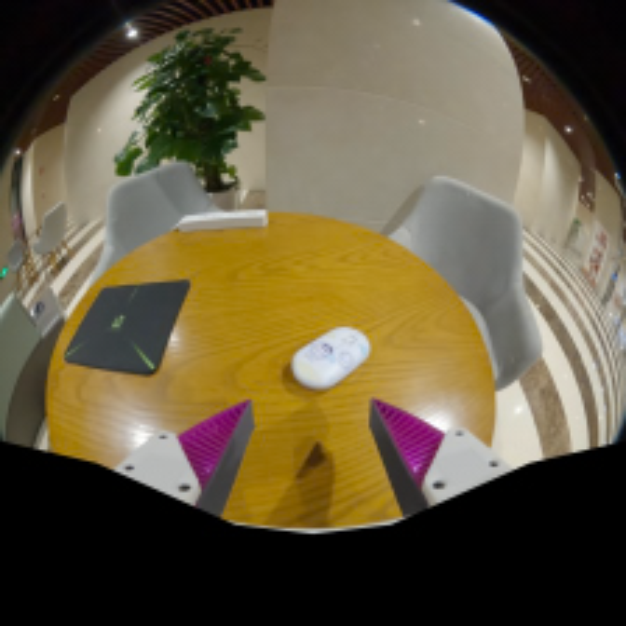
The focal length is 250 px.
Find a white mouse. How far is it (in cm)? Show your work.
Pixel: (325, 361)
Endpoints: (319, 340), (342, 375)
Span in pixels = √((342 − 319)² + (375 − 340)²) = 42 px
Physical span ≈ 5.0 cm
Distance from the camera = focal length × physical span ÷ span in pixels = 250 × 5.0 ÷ 42 = 29.8 cm
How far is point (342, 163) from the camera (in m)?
0.89
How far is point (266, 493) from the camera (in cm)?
18.3
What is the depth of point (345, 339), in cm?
29.8
